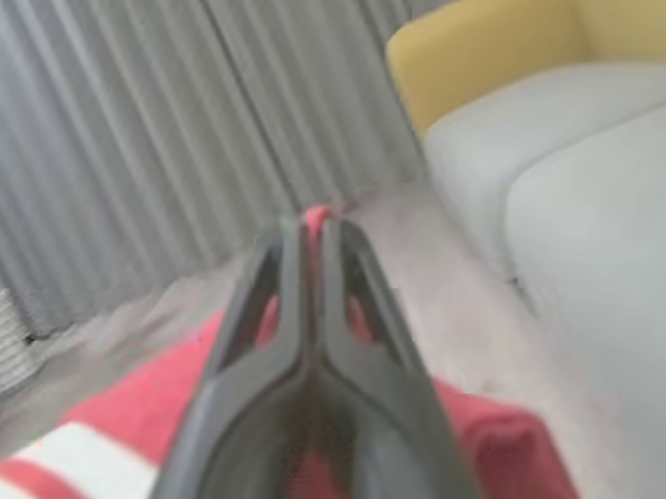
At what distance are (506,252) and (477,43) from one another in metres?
1.242

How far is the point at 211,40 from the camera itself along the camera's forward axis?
3.496 meters

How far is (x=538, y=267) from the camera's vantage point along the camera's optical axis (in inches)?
49.63

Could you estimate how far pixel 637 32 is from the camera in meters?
2.135

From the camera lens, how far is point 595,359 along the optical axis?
100.5 centimetres

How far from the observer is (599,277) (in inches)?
37.93

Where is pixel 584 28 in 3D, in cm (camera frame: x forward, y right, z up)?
(255.4, 80.5, 70.8)

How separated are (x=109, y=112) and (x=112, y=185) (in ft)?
1.087

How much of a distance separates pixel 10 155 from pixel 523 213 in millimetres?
2919

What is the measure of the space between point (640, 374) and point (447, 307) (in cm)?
118.0

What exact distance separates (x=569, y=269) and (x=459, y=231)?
1.510 m

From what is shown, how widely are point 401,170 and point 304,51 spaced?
2.239ft

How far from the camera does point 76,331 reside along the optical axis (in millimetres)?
3554

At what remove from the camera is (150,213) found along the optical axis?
367.6cm

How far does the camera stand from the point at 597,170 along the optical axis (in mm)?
1194

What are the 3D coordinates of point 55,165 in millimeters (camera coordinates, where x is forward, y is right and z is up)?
(3634, -1266, 385)

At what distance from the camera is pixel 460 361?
1689mm

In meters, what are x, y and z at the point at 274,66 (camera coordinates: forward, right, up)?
(3.519, -0.256, 0.811)
